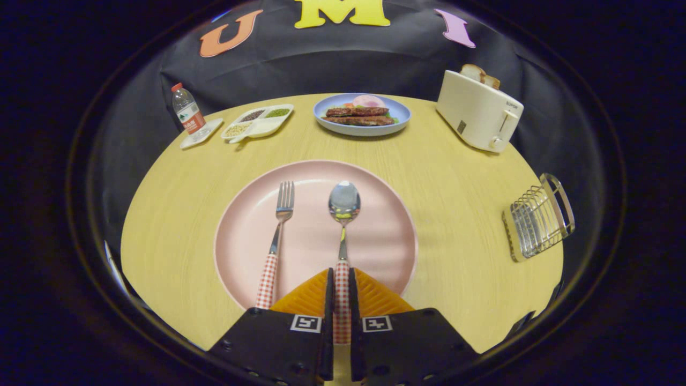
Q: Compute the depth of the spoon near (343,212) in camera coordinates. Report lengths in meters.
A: 0.185
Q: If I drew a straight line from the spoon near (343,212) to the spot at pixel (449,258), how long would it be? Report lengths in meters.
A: 0.135
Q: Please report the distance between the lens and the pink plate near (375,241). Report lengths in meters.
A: 0.166
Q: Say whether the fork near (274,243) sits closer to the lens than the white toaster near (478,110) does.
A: yep
